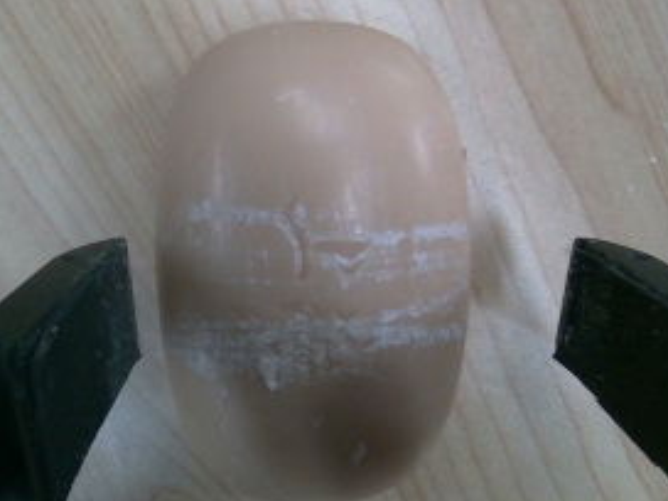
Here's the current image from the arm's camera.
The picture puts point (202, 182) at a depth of 8 centimetres.
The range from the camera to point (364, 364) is 8 centimetres.
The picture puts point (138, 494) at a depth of 12 centimetres.
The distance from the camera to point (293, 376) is 8 centimetres.
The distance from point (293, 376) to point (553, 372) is 7 centimetres.
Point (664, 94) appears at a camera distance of 12 centimetres.
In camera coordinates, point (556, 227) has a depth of 12 centimetres.
